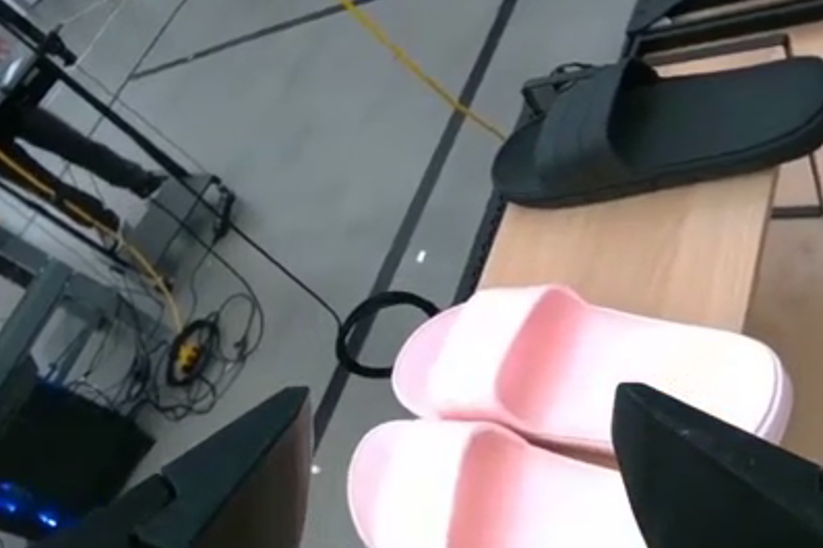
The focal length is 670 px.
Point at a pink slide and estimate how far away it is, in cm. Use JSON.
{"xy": [517, 362], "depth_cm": 40.5}
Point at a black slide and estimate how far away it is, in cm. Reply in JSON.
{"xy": [635, 131], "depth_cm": 49.3}
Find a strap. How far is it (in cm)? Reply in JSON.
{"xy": [379, 302], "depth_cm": 187.0}
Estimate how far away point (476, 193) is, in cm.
210.9
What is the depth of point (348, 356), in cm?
187.1
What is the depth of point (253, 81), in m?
3.530
